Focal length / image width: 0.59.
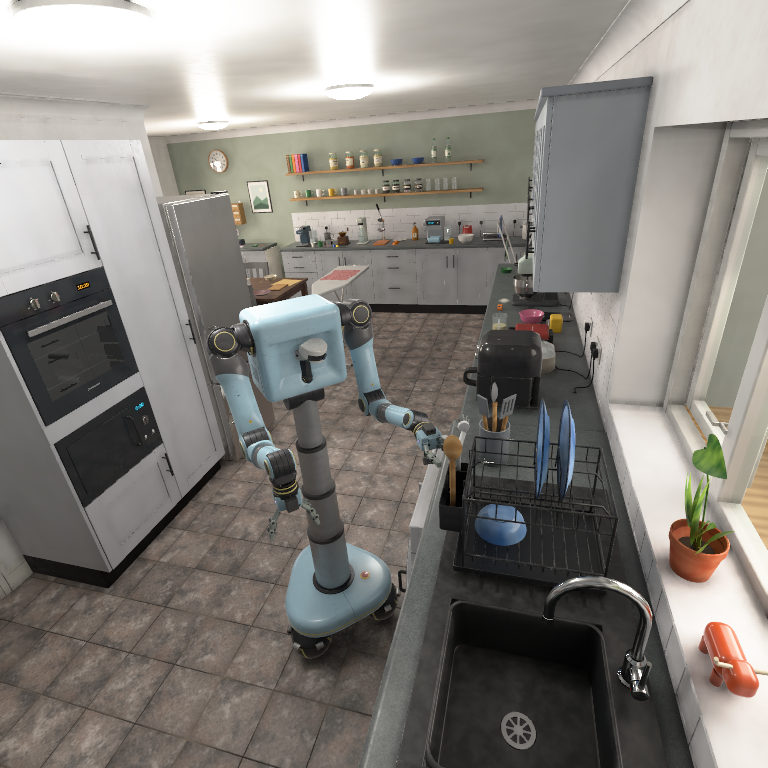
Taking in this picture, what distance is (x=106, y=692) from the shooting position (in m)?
2.049

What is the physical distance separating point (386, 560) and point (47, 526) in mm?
1791

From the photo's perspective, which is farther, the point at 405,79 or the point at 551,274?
the point at 405,79

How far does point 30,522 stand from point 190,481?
84.8 centimetres

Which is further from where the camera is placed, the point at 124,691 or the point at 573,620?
the point at 124,691

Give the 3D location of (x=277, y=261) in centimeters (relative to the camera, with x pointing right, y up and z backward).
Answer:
(-159.6, 183.6, -700.0)

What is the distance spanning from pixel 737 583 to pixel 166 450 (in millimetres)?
2757

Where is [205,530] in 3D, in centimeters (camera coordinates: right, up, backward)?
(-111.2, -91.2, -290.9)

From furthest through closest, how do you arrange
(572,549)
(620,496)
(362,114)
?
(362,114) > (620,496) > (572,549)

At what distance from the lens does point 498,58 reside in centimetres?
245.7

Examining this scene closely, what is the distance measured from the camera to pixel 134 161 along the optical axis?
8.126ft

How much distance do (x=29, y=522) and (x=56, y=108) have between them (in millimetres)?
2313

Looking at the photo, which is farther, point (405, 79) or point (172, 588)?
point (405, 79)

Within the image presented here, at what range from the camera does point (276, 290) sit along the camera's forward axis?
5065mm

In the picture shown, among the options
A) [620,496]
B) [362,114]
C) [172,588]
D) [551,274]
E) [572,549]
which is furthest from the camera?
[362,114]

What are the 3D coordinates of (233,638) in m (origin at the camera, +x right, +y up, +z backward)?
(-0.721, -1.219, -2.238)

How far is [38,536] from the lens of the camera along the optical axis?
2505mm

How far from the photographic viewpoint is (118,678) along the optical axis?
2102 millimetres

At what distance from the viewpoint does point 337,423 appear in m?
3.945

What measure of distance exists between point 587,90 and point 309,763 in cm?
261.9

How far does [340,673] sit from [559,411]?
151.7 centimetres

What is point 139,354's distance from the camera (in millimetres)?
2581

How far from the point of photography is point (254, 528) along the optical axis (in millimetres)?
2894
